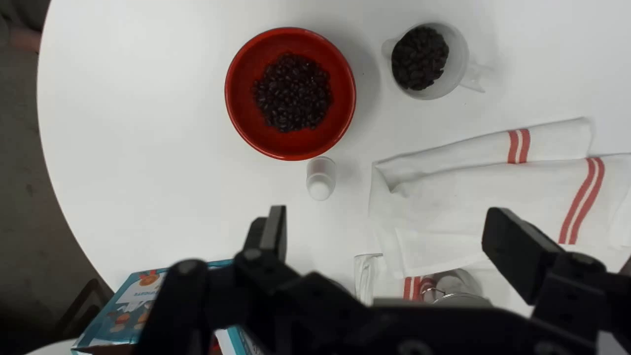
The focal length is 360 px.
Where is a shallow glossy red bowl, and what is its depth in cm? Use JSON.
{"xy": [294, 146], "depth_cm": 49.0}
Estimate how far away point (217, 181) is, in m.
0.552
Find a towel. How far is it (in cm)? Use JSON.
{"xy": [432, 196], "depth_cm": 50.0}
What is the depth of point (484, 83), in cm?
47.0
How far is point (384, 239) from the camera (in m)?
0.551
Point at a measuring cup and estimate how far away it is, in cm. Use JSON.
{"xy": [461, 72], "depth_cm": 40.1}
